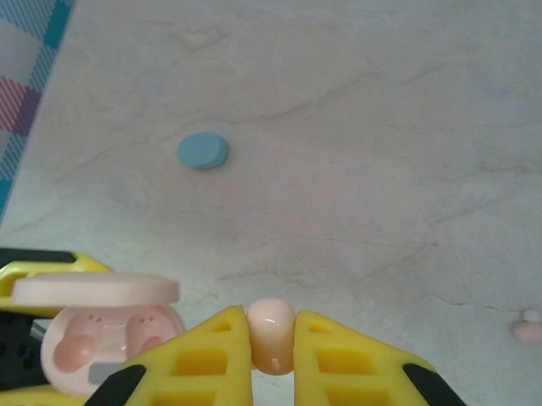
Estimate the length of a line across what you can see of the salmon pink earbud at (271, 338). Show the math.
Real size ≈ 1.9 cm
Edges: (271, 298), (271, 374)
Size in the image = 374 - 298 = 76 px
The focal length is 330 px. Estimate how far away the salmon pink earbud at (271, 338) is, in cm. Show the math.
Distance = focal length × real size / size in the image = 330 × 1.9 / 76 = 8.2 cm
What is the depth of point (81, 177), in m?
0.49
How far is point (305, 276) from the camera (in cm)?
34.6
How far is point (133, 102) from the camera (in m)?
0.47
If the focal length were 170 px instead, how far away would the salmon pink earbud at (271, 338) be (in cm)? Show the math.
Distance = focal length × real size / size in the image = 170 × 1.9 / 76 = 4.2 cm
